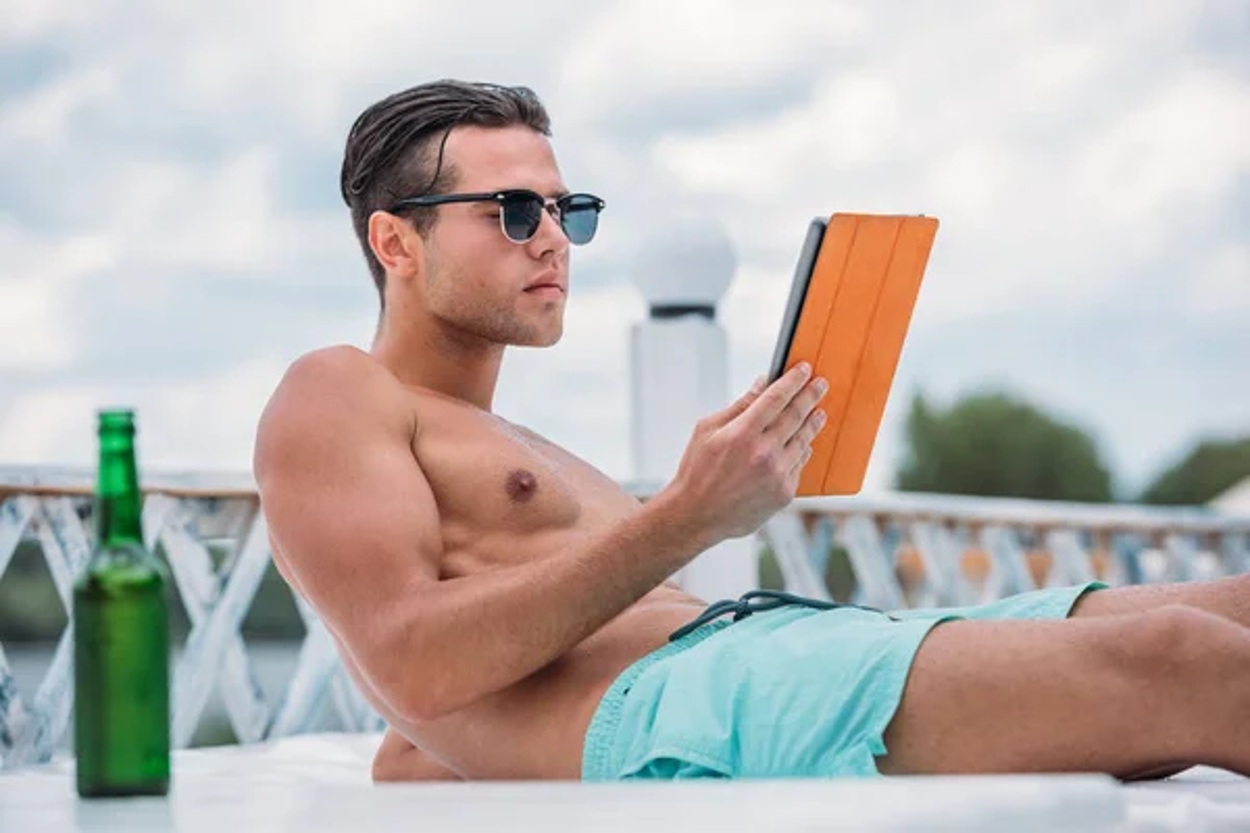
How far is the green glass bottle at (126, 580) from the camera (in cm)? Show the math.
Edges: (117, 409), (124, 797)
Real span ≈ 30.4 cm
Span in pixels = sqrt((124 - 117)^2 + (797 - 409)^2) = 388 px
Focal length ≈ 1750 px
Distance from the camera = focal length * real span / span in pixels = 1750 * 30.4 / 388 = 137.1 cm
